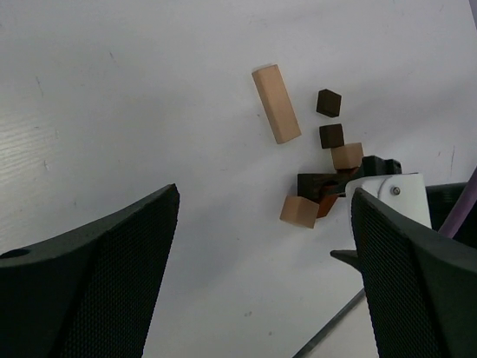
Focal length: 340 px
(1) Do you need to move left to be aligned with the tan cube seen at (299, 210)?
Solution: No.
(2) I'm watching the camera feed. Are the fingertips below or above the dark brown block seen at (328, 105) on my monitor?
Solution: Below.
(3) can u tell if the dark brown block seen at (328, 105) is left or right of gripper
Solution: right
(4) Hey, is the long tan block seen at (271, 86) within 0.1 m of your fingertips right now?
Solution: No.
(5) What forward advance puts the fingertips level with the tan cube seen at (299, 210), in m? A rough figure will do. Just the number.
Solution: 0.11
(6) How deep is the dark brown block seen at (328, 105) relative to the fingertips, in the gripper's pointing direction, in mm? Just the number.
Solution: 248
